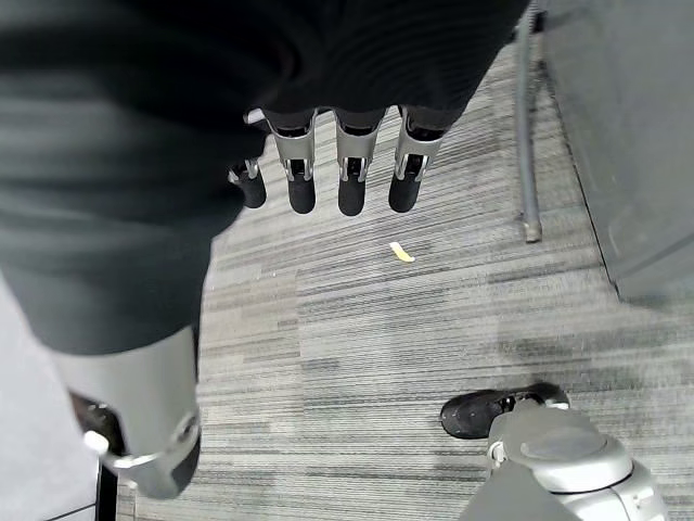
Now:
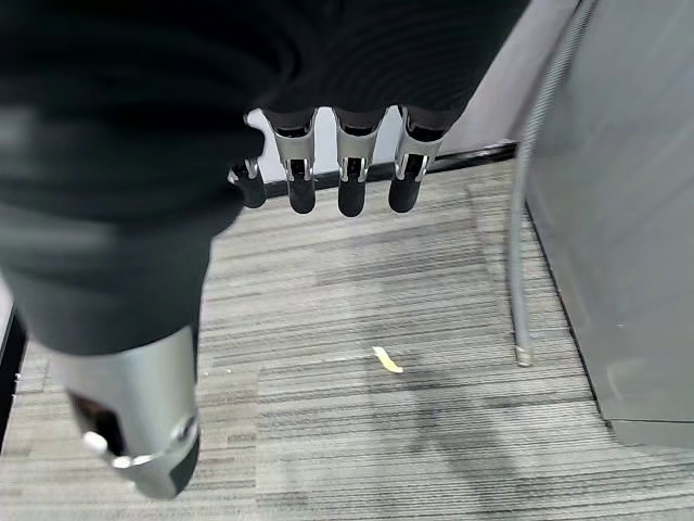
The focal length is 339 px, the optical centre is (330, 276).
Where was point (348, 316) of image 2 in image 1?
[367, 219]
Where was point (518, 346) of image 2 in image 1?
[525, 223]
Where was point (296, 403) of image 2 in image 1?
[327, 293]
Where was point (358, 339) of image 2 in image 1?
[376, 237]
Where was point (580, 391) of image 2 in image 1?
[590, 259]
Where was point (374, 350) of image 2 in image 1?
[390, 245]
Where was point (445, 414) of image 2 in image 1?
[452, 291]
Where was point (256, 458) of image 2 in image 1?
[299, 336]
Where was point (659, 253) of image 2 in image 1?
[632, 90]
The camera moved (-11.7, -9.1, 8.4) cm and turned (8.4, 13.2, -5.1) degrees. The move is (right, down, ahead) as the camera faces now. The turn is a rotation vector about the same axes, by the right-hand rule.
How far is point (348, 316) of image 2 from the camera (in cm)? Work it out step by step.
Same point in image 1: (367, 219)
Lens distortion: small
Without the rotation = (367, 219) rotated by (-8.4, -13.2, 5.1) degrees = (291, 269)
Shift in x = 291 - 348 = -57 px
Pixels from centre = 291 - 330 = -39 px
Depth = (focal length * move right - pixels from centre * move ahead) / shift = (339 * (-11.7) - (-39) * 8.4) / (-57) = (-3966.3 - (-327.6)) / (-57) = -3638.7 / (-57) = 63.8 cm
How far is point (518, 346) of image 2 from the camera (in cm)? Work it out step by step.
Same point in image 1: (525, 223)
Lens distortion: small
Without the rotation = (525, 223) rotated by (-8.4, -13.2, 5.1) degrees = (432, 288)
Shift in x = 432 - 518 = -86 px
Pixels from centre = 432 - 330 = 102 px
Depth = (focal length * move right - pixels from centre * move ahead) / shift = (339 * (-11.7) - 102 * 8.4) / (-86) = (-3966.3 - 856.8) / (-86) = -4823.1 / (-86) = 56.1 cm
